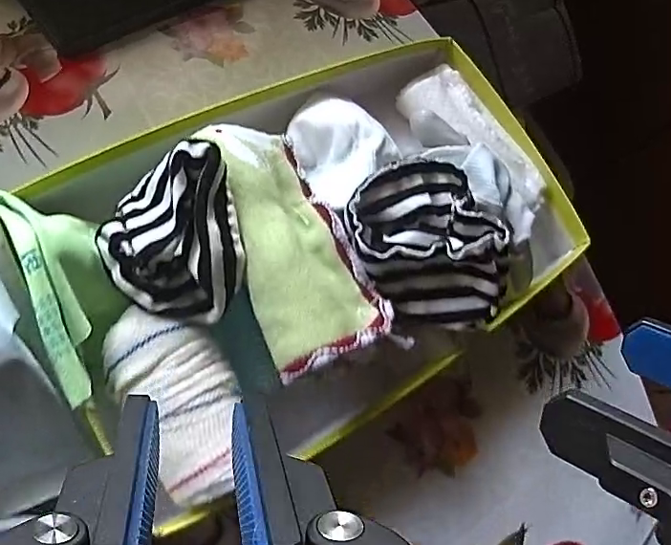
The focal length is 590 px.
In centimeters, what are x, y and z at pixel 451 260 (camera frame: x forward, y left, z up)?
(24.8, -5.0, 0.5)

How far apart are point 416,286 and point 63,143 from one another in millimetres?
185

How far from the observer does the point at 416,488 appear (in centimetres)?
27.7

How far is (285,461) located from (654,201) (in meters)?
1.008

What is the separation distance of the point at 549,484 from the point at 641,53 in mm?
781

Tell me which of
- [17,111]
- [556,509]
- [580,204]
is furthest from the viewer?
[580,204]

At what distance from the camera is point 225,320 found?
23.0 centimetres

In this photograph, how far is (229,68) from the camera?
32.0 centimetres

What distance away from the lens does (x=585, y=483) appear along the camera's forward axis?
318 mm

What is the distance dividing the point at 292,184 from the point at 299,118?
0.054 meters

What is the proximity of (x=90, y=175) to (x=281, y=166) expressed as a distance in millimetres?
85

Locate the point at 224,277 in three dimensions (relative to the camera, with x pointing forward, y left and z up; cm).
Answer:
(21.5, 4.1, -0.2)

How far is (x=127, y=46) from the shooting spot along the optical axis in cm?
30.1

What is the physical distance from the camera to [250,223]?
22.0cm

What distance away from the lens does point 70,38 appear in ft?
0.921

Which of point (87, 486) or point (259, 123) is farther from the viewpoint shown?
point (259, 123)

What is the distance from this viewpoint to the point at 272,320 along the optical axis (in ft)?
0.696

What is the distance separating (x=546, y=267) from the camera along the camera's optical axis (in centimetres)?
34.6

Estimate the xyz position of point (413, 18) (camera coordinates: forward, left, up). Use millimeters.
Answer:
(388, -62, 176)

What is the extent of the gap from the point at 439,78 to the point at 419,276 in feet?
0.503

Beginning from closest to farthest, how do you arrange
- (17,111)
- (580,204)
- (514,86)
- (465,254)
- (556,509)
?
(465,254), (17,111), (556,509), (514,86), (580,204)

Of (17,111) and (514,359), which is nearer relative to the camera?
(17,111)

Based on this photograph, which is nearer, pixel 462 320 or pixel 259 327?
pixel 259 327
